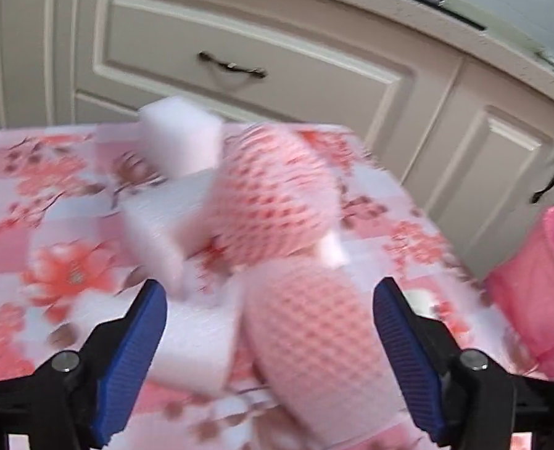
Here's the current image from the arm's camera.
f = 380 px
Input: Between the spot at pixel (x=211, y=53) and the spot at pixel (x=87, y=412), which is at greater depth?
Output: The spot at pixel (x=211, y=53)
Input: In three-dimensional space, how far apart are the spot at pixel (x=211, y=53) and the spot at pixel (x=203, y=364)? No need to be exact. Say it as you would aloud.
Output: Fifty-eight centimetres
Input: I'd like to know which is nearer the camera: the spot at pixel (x=203, y=364) or the spot at pixel (x=75, y=66).
Output: The spot at pixel (x=203, y=364)
